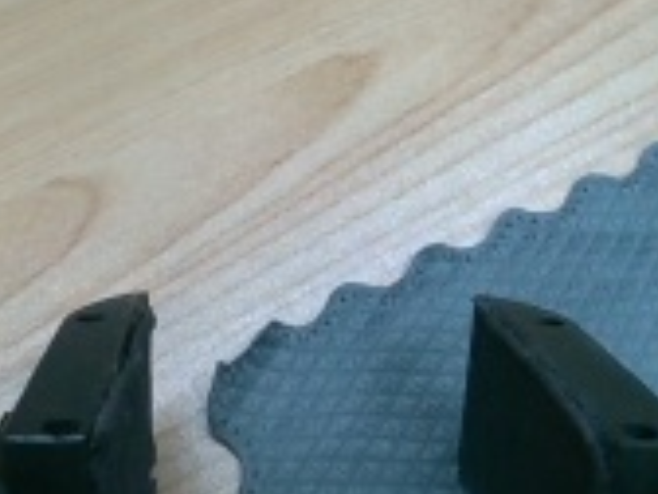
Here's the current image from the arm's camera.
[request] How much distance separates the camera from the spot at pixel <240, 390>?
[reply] 11.4 centimeters
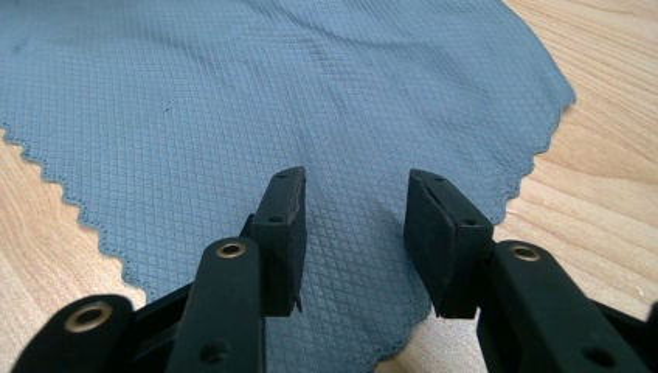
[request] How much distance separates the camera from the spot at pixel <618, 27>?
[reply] 16.9 centimeters
